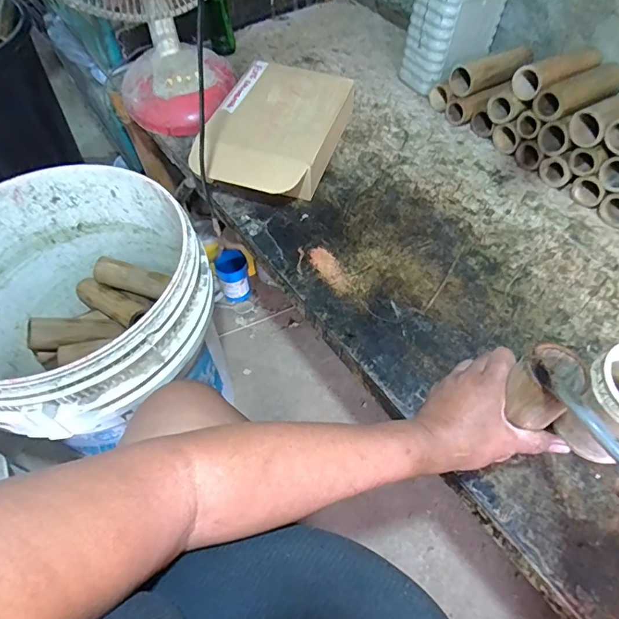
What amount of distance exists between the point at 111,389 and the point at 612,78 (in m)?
0.942

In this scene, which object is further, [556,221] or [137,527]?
[556,221]

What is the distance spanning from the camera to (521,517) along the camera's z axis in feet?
1.624

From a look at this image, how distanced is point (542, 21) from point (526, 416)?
823 mm

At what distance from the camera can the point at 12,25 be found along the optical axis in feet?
3.803

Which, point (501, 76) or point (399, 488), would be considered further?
point (399, 488)

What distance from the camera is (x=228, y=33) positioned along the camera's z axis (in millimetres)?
1004

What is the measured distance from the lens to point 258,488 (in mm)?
341

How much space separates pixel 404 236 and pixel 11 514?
2.049 feet

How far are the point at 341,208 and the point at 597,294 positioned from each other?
1.354ft

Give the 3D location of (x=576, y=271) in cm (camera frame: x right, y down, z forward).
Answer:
(41.0, -5.8, 69.3)

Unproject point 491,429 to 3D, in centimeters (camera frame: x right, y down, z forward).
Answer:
(17.1, 11.3, 42.9)

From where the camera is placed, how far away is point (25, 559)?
21.3 cm

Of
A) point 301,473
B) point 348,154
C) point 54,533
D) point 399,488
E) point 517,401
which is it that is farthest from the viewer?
point 399,488

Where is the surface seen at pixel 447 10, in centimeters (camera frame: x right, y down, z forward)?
(24.9, -54.2, 81.1)

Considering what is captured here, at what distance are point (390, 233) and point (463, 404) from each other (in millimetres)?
365

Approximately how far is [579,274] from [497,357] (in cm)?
34.9

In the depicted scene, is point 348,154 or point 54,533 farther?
point 348,154

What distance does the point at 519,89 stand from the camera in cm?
76.8

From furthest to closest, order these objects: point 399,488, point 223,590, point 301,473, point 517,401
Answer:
point 399,488, point 517,401, point 301,473, point 223,590

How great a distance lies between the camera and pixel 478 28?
87.8cm

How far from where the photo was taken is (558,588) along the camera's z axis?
45.9 cm

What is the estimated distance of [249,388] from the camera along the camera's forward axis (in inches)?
45.85
